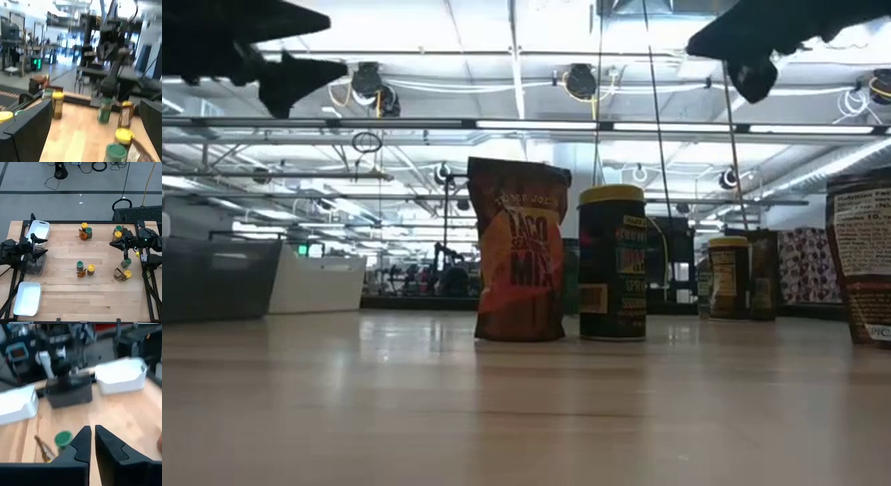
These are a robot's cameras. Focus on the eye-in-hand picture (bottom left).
Camera-to-spot at [7, 426] range (meters)?
I'd say 0.61 m.
Please tell me the depth of the spot at [161, 425] as seen from the camera. Use meters.
Looks like 0.45 m.
how far is it the spot at [116, 342] to the spot at [113, 451]
Use meters.
My estimate is 2.60 m.
The spot at [35, 359] and the spot at [21, 374]: distance (meters)?
0.39 m
Estimate the true distance between the spot at [16, 348] and the spot at [7, 426]. Use meters.
About 2.24 m, straight-line.
